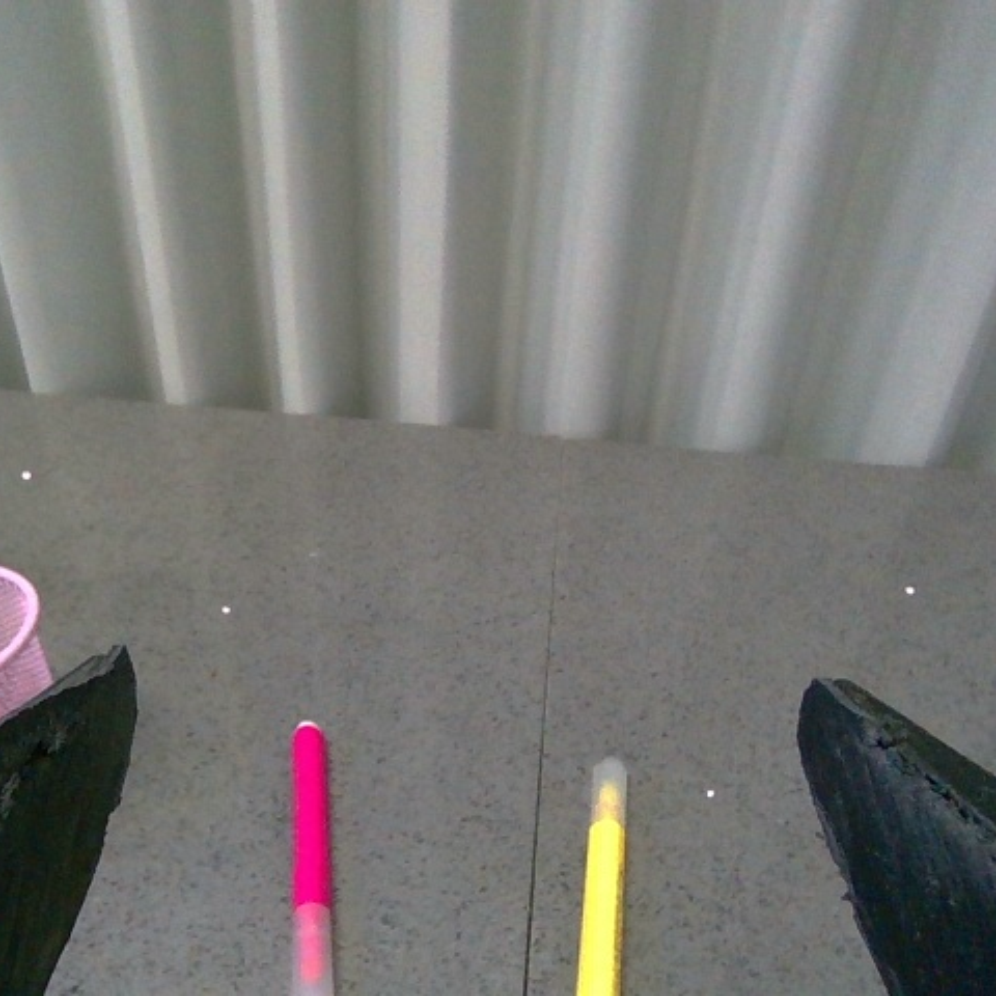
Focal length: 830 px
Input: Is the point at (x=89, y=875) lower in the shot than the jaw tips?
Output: Yes.
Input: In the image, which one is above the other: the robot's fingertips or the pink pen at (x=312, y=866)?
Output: In the image, the robot's fingertips are above the pink pen at (x=312, y=866).
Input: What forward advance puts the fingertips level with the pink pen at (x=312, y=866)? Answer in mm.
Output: 139 millimetres in the pointing direction.
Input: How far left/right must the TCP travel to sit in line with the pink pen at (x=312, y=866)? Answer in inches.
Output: 1.8 inches to the left to line up with the pink pen at (x=312, y=866).
